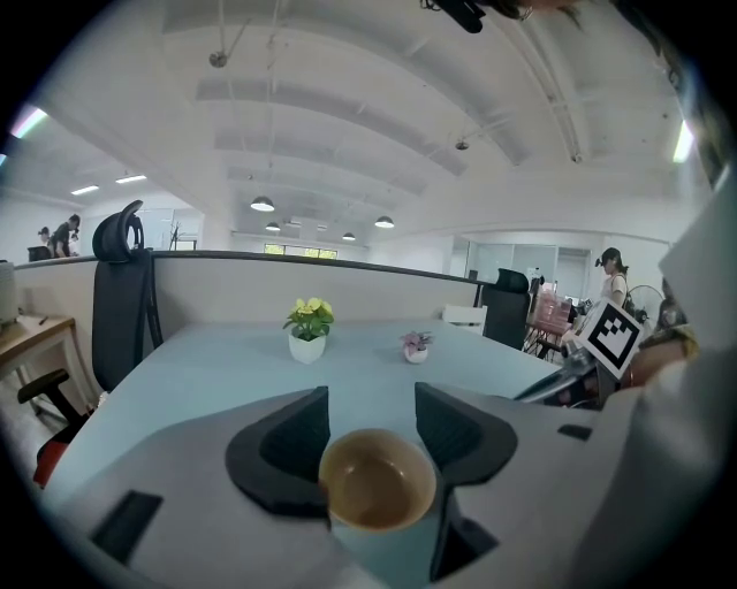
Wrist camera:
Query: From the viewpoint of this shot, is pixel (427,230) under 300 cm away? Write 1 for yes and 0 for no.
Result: 0
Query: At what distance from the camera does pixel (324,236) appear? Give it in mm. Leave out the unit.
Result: 5529
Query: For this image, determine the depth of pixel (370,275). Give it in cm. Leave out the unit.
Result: 76.0
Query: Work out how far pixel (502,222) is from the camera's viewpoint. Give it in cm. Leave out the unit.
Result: 270.2
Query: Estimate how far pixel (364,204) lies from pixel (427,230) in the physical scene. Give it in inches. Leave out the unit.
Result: 82.7
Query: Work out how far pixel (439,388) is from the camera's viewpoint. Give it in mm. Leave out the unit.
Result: 85
